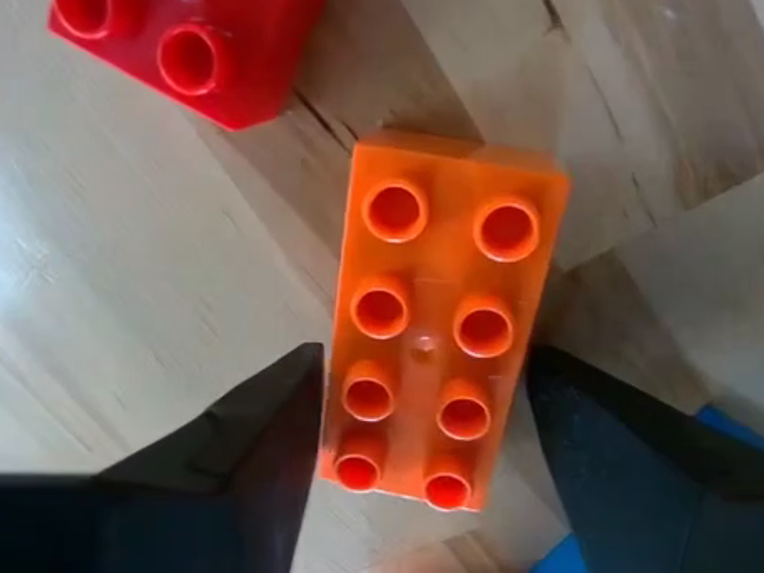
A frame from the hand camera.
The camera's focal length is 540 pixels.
If the arm was aimed at the orange block at (457, 204) but stopped at the red block at (204, 30), on which side of its target did it miss, left or right? Return JSON.

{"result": "left"}

If the image's left-right axis were kept as is, which side of the red block at (204, 30) would the orange block at (457, 204) be on: right or left? Return JSON.

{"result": "right"}

